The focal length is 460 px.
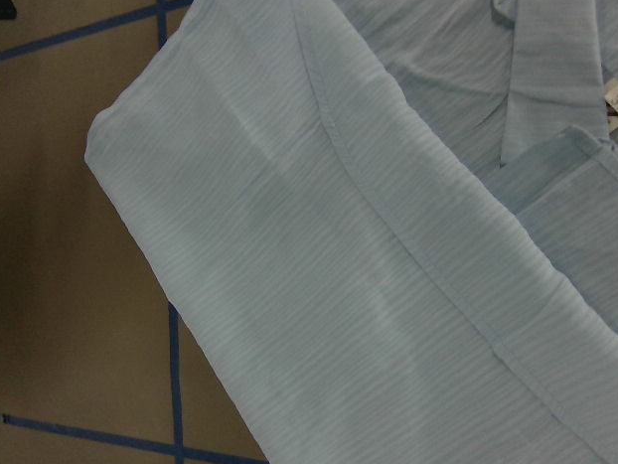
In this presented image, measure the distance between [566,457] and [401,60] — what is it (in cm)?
28.5

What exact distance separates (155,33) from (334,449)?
0.38 m

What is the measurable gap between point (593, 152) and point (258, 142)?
234 millimetres

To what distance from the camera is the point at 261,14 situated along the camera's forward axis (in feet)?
1.21

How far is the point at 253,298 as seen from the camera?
372 millimetres

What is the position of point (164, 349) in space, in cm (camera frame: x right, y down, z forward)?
(-12.9, 10.5, 41.1)

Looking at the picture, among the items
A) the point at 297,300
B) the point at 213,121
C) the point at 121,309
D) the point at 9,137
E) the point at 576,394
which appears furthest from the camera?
the point at 9,137

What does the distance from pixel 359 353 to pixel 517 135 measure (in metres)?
0.19

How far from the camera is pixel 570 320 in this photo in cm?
28.6

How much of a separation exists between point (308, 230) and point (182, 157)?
0.13 m

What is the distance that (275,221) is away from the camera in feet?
1.19

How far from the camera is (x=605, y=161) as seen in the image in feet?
0.91

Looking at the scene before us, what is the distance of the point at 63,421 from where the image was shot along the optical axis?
46.2 cm

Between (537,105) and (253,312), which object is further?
(253,312)

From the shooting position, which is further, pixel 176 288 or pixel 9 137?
pixel 9 137

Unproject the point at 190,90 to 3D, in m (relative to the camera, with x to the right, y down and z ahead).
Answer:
(-0.102, -0.121, 0.395)

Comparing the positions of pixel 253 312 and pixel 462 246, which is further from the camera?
pixel 253 312

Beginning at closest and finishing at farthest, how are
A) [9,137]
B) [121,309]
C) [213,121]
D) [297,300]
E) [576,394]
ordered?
[576,394] < [297,300] < [213,121] < [121,309] < [9,137]

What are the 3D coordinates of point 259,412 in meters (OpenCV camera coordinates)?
(-0.038, 0.141, 0.359)

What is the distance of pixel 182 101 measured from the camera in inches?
15.67

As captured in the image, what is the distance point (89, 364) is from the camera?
1.464 feet

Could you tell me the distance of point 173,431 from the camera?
40.9 cm

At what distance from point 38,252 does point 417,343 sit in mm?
388
